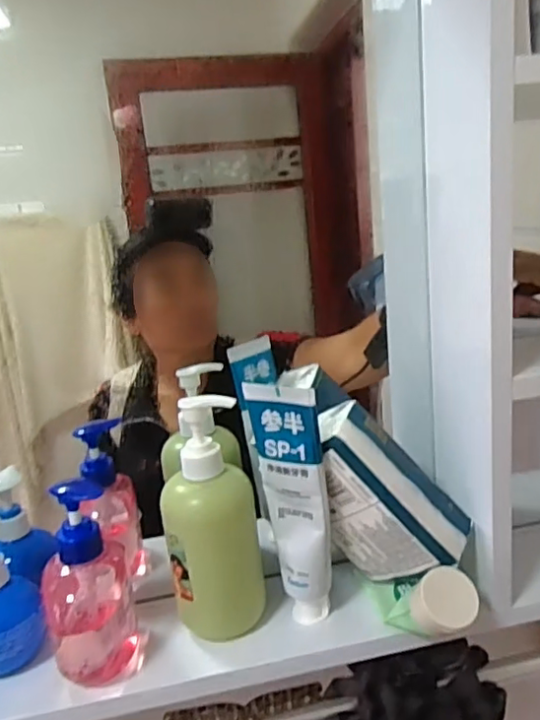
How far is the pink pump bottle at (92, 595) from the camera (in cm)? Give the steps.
Edges: (57, 483), (108, 685)
Physical span: about 15.0 cm
Apparent span = sqrt((108 - 57)^2 + (685 - 483)^2) = 208 px
Focal length: about 590 px
Distance = focal length * physical span / apparent span = 590 * 15.0 / 208 = 42.5 cm
